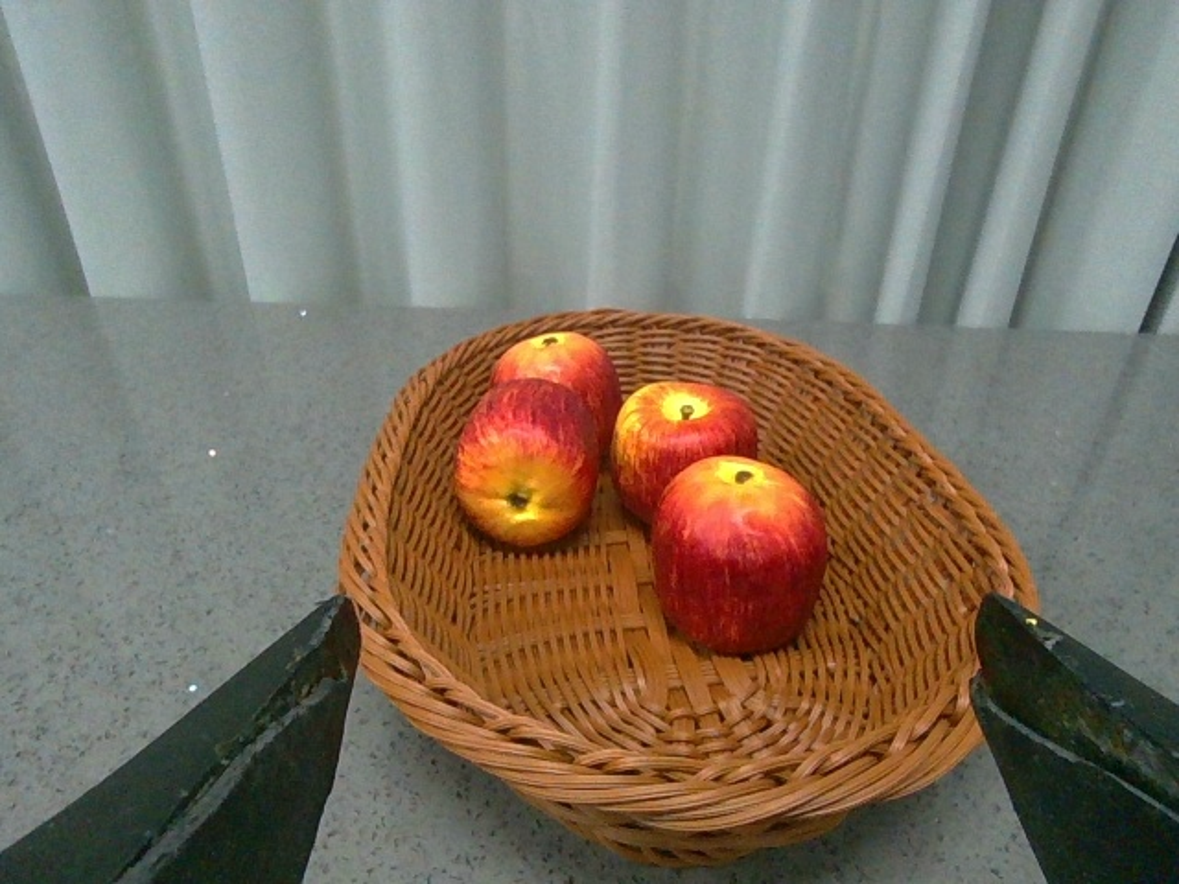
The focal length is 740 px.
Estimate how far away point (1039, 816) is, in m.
0.09
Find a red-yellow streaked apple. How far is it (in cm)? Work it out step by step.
Location: (525, 459)
Opposite edges: (527, 380), (527, 546)
Size in the image = 546 - 380 = 166 px
True size ~ 7.5 cm
Distance = focal length * true size / size in the image = 740 * 7.5 / 166 = 33.4 cm
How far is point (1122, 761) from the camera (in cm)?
7.4
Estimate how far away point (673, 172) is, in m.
0.64
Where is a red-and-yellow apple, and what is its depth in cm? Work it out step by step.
Location: (739, 533)
Opposite edges: (740, 457), (740, 652)
Size in the image = 652 - 457 = 195 px
True size ~ 7.4 cm
Distance = focal length * true size / size in the image = 740 * 7.4 / 195 = 28.1 cm
